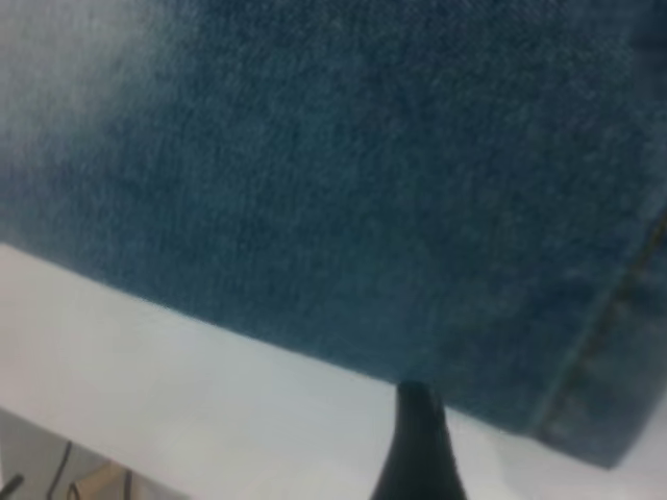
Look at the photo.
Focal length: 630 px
<question>Estimate the camera's range to pixel x=143, y=392.
A. 0.183 meters
B. 0.108 meters</question>
<answer>A</answer>
<question>Estimate the camera's range to pixel x=240, y=470.
A. 0.180 meters
B. 0.374 meters
C. 0.779 meters</question>
<answer>A</answer>
<question>Estimate the camera's range to pixel x=171, y=474.
A. 0.134 meters
B. 0.189 meters</question>
<answer>B</answer>
<question>Estimate the camera's range to pixel x=282, y=368.
A. 0.115 meters
B. 0.229 meters
C. 0.162 meters
D. 0.324 meters</question>
<answer>C</answer>
